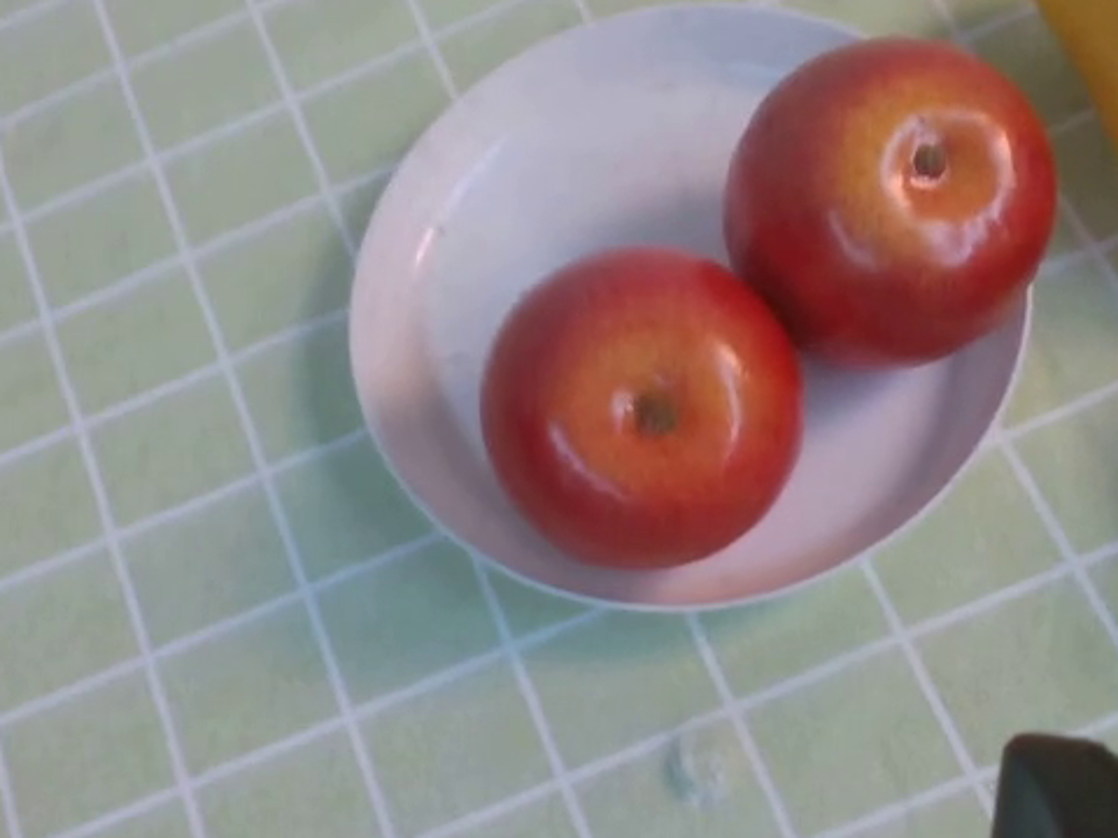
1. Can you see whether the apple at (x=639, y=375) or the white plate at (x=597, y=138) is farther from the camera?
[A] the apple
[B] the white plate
[B]
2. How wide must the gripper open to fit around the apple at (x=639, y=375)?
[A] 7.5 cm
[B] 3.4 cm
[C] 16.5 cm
[A]
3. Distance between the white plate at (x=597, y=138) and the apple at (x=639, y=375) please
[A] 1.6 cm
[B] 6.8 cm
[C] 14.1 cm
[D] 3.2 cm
[C]
